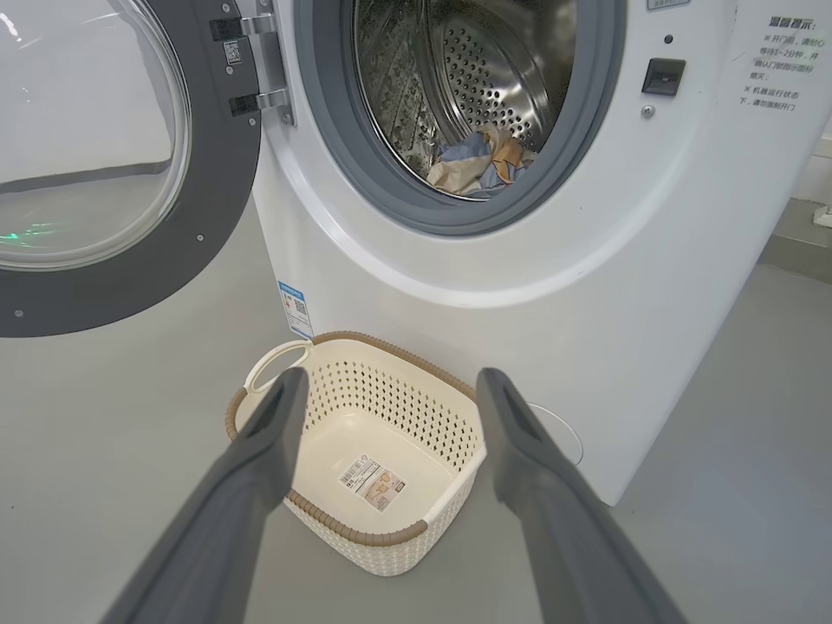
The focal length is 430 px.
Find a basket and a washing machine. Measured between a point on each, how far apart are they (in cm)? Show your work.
Basket: at (392, 451), depth ≈ 56.7 cm
Washing machine: at (61, 133), depth ≈ 35.2 cm
Difference across the image ≈ 44.4 cm
Depth difference = 56.7 − 35.2 = 21.5 cm
Straight-line distance = √(difference across the image² + depth difference²) = √(44.4² + 21.5²) = 49.3 cm
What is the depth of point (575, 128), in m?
0.308
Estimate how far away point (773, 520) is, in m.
0.457
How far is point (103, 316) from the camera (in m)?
0.459
